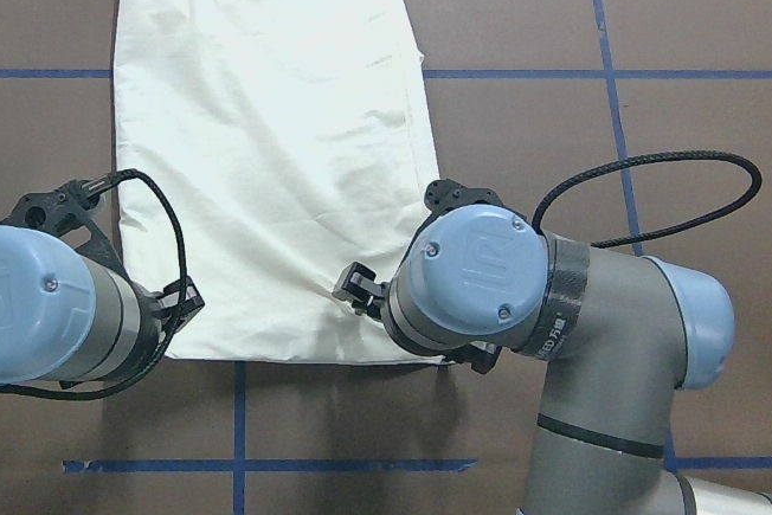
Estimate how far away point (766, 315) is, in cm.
81.5
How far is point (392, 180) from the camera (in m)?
0.85
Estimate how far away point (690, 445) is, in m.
0.77
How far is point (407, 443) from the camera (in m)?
0.77
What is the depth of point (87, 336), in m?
0.44
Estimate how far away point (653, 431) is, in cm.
49.0
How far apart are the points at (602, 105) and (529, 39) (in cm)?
10.7
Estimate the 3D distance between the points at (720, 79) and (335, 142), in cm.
42.8
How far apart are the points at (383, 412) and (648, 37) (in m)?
0.51
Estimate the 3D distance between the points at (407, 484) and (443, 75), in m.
0.42
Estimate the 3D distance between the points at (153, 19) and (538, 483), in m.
0.60
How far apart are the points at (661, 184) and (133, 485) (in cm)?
60.7
